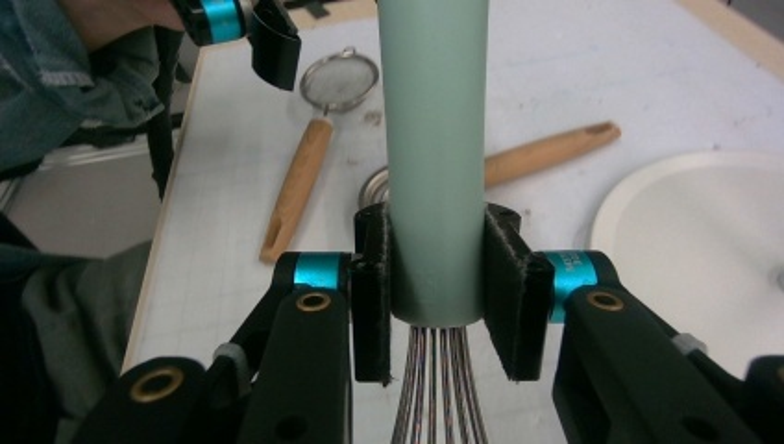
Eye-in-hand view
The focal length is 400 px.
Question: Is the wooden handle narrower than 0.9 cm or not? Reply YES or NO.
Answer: NO.

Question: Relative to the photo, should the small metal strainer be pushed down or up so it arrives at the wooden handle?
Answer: Down.

